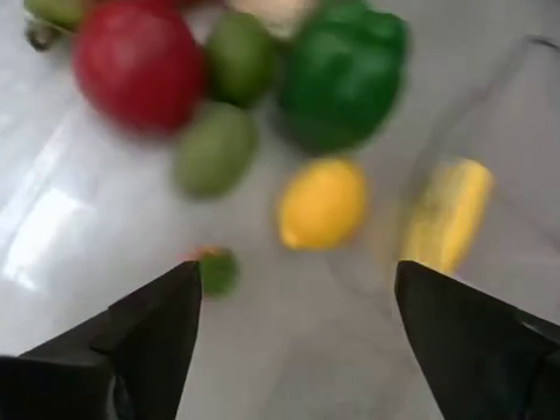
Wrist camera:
How far into the scene is pixel (455, 399), counting from the camera? In inches, please. Answer: 3.2
is pixel (100, 255) nearer to camera compared to pixel (147, 48) Answer: no
Checking: how far is pixel (290, 374) from my camera right now? In inches, please. Answer: 9.9
Say the depth of pixel (527, 147). In inches, please. Answer: 14.1
Pixel (558, 220) vs pixel (199, 380), which is nearer the lens? Answer: pixel (199, 380)
I want to know how far pixel (100, 255) is from pixel (290, 374). In inches, please. Answer: 5.6
